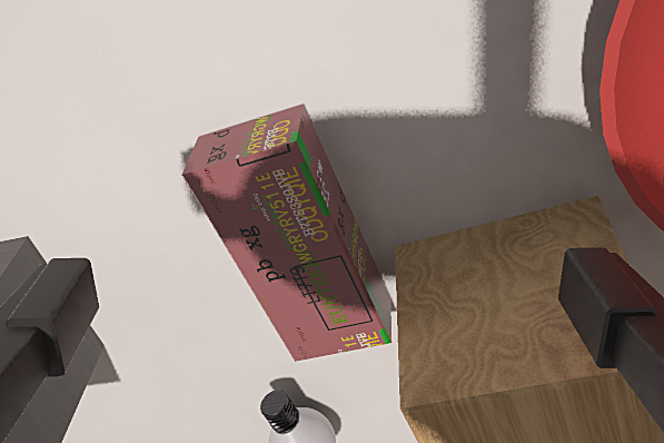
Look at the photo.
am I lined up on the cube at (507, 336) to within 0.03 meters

No.

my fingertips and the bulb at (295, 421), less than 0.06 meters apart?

No.

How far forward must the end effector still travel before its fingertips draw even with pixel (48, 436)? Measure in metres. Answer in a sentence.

The approach-axis offset between the TCP and pixel (48, 436) is 0.054 meters.

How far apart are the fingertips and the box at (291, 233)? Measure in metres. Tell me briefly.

Distance from the fingertips to the box at (291, 233): 0.061 meters.

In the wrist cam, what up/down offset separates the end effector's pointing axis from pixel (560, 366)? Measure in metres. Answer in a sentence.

In the wrist view, the vertical jog that puts the tool tip in line with pixel (560, 366) is 0.034 meters down.

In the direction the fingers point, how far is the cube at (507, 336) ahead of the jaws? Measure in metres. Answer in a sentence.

The forward offset of the cube at (507, 336) from the gripper's fingertips along the gripper's axis is 0.029 meters.

